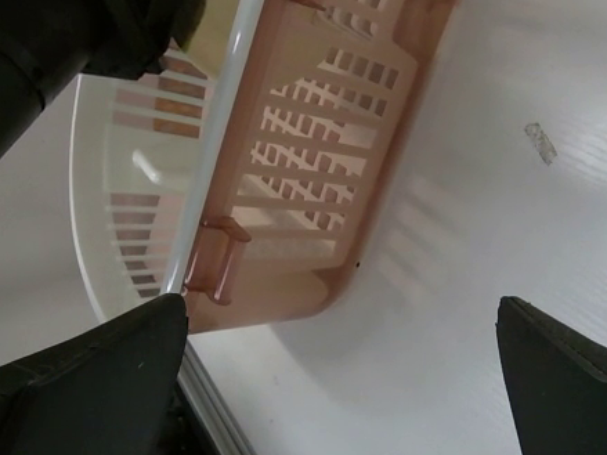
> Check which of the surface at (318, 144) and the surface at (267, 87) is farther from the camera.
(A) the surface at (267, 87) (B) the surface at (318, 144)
B
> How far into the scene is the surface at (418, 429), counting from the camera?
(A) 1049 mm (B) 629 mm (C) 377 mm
C
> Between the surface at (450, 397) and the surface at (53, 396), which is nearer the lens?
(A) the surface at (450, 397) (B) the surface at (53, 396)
B
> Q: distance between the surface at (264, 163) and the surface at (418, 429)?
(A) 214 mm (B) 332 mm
A
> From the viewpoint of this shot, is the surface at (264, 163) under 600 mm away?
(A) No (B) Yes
B
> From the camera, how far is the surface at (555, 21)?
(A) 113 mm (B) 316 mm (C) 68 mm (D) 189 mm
B
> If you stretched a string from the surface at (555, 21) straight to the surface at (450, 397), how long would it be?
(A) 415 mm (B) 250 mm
B
